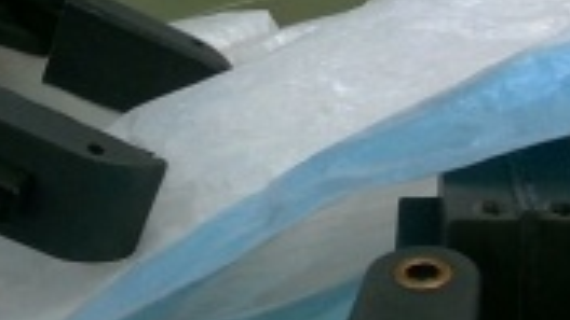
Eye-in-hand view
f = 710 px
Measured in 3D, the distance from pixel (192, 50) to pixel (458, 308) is fourteen centimetres.
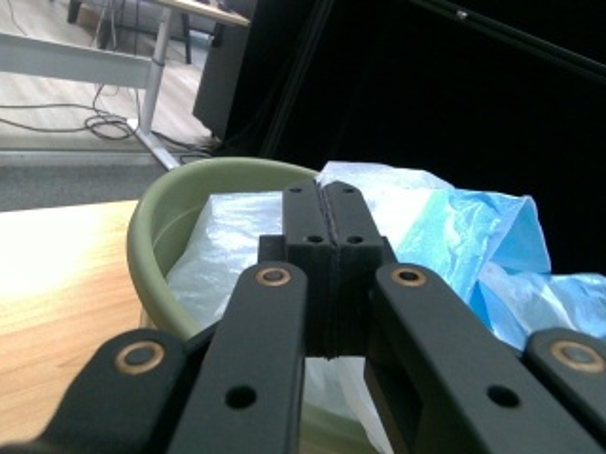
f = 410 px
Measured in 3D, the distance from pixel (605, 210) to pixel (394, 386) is one hundred twenty-two centimetres.
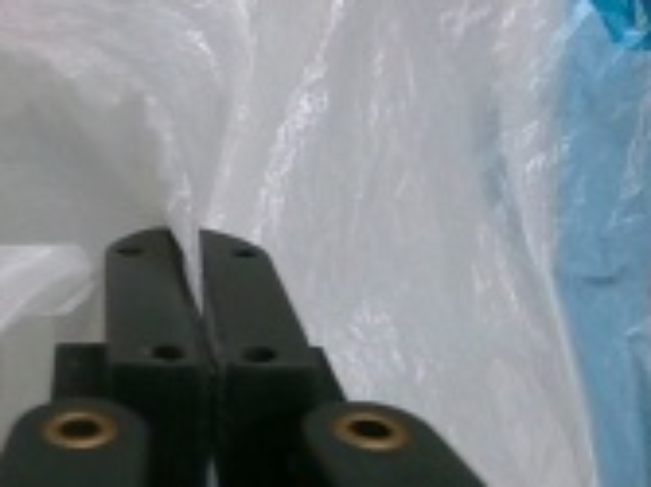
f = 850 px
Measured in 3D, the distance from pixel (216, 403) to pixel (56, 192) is six centimetres.
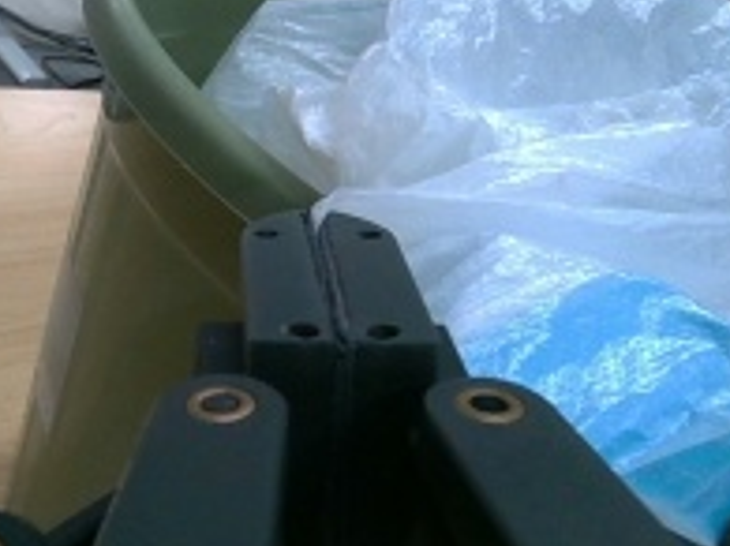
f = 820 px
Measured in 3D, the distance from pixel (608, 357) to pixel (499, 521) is seven centimetres.
